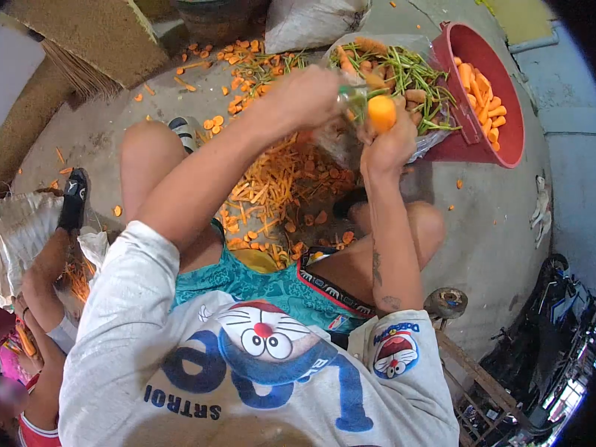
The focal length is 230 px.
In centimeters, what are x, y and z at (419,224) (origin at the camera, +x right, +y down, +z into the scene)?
(21.0, 0.0, 35.4)

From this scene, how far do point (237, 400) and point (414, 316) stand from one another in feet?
0.902

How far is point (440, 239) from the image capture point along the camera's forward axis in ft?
1.210

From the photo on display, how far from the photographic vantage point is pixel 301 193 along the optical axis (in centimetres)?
84.0

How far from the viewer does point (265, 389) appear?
190 millimetres

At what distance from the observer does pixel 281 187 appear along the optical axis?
812mm

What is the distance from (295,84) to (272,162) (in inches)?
21.53

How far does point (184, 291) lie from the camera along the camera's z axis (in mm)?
344

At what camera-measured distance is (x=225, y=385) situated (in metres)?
0.170

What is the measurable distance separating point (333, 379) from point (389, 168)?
256mm

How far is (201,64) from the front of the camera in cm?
67.1

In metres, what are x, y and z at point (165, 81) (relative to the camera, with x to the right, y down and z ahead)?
(-0.497, -0.564, 0.654)

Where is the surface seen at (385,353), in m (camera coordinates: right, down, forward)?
(0.127, 0.179, 0.266)

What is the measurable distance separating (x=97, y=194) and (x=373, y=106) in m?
1.000

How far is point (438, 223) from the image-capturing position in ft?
1.196

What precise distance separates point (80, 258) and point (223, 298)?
92.3 cm

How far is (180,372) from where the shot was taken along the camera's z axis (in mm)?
149
